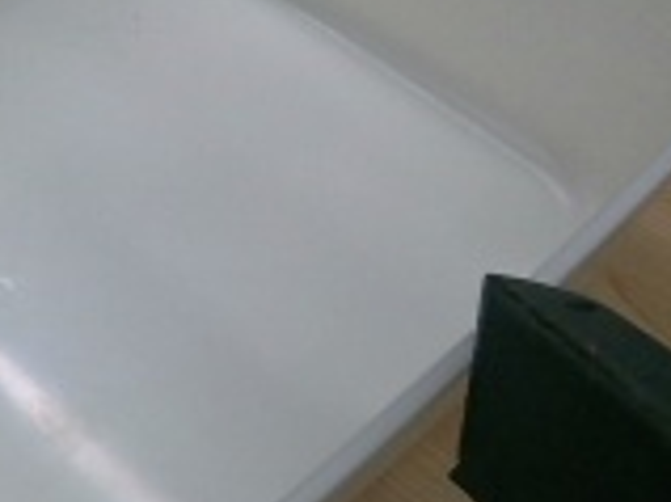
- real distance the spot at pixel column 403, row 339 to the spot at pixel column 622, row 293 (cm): 5.3
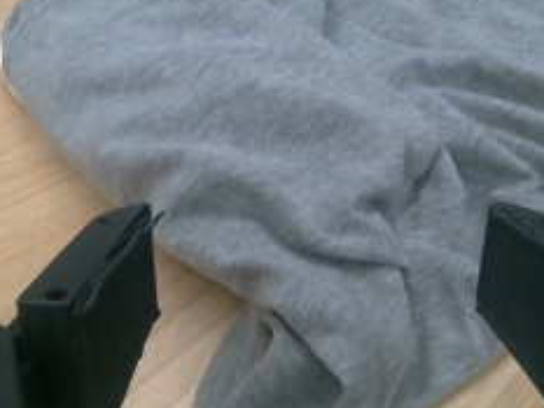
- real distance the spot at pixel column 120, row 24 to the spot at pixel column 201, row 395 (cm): 14.0
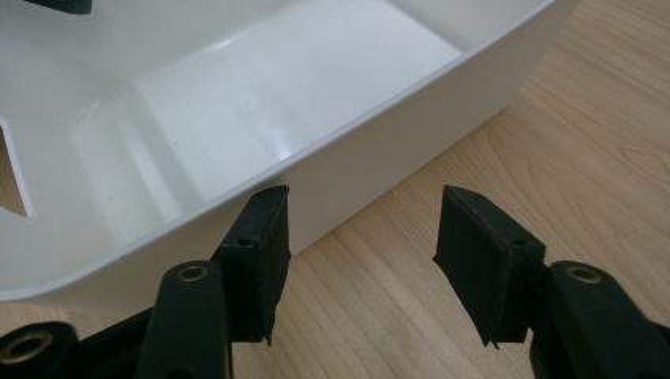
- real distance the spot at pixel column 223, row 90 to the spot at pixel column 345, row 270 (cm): 15.6
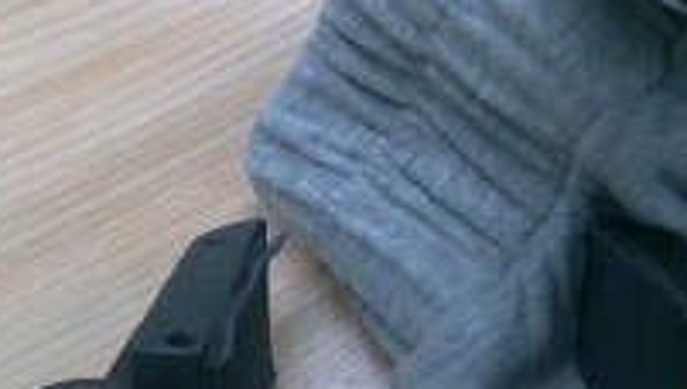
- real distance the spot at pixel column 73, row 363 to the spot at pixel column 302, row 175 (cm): 4.6
